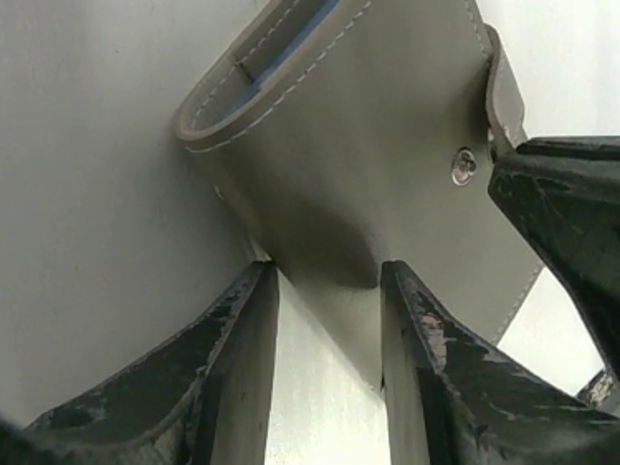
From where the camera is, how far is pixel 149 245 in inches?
5.24

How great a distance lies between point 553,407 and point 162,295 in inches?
3.24

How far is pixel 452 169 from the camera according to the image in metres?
0.159

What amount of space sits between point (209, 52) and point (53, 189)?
39mm

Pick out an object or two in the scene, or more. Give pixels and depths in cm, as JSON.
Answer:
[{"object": "light blue card", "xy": [323, 15], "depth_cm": 14.3}, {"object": "folded grey wallet", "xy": [366, 136], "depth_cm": 14.1}]

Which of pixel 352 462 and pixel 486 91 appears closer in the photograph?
pixel 486 91

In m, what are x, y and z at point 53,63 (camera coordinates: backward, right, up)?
(-0.114, -0.041, 0.027)

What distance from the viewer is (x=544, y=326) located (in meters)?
0.258

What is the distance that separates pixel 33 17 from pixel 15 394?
0.061 metres

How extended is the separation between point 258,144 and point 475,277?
0.245 feet

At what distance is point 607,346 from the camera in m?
0.132

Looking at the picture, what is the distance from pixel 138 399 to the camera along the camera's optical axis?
0.081 metres

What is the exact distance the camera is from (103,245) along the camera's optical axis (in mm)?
126

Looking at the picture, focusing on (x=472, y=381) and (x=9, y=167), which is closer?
(x=472, y=381)

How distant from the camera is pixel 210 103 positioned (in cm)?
13.5

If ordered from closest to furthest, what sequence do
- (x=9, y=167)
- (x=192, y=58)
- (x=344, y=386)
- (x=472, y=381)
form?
(x=472, y=381)
(x=9, y=167)
(x=192, y=58)
(x=344, y=386)

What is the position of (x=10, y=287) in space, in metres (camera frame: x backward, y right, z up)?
(-0.116, -0.048, -0.009)

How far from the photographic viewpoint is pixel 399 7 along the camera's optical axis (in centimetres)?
13.7
